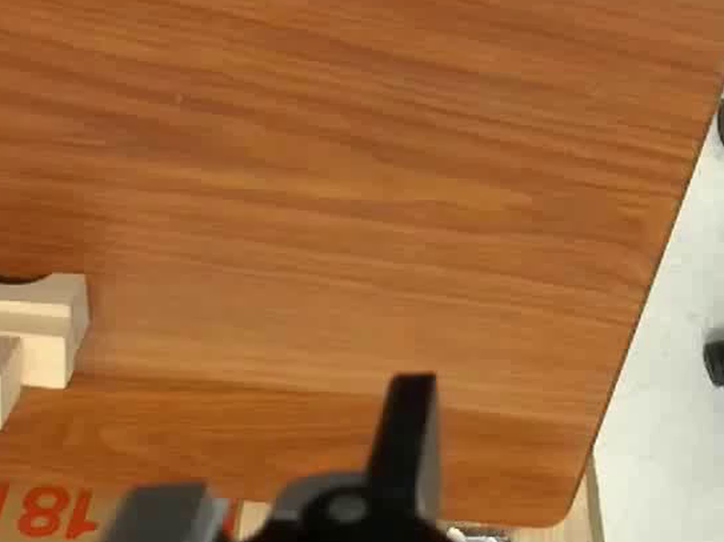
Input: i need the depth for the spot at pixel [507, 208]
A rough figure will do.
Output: Somewhere near 0.47 m.
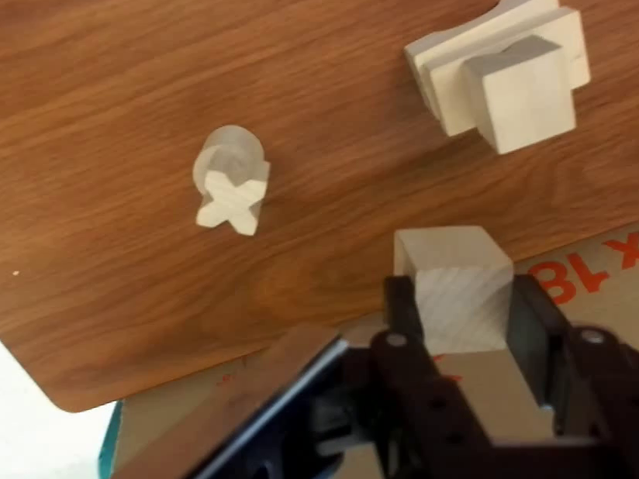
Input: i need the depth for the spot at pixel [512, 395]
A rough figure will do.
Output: Somewhere near 0.27 m.
